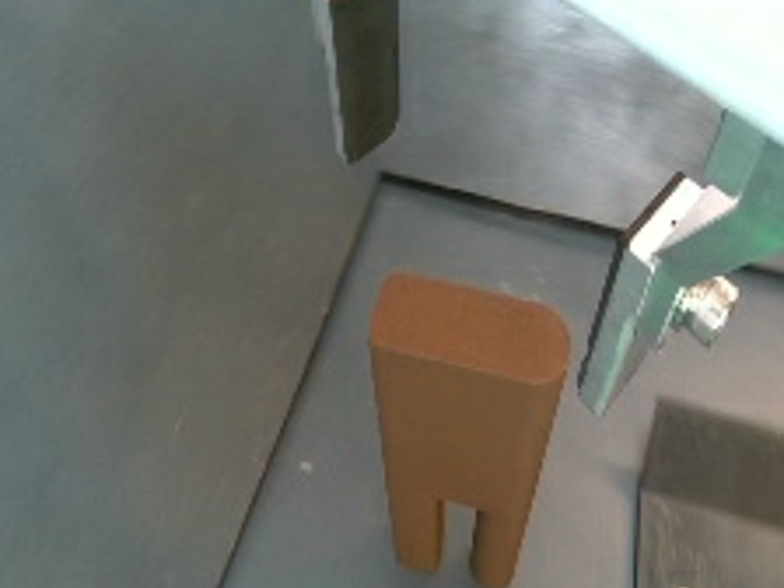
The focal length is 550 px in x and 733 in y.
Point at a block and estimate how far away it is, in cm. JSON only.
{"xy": [467, 383], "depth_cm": 17.2}
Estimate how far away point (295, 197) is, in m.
0.35
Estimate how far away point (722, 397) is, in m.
0.34
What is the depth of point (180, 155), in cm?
29.9
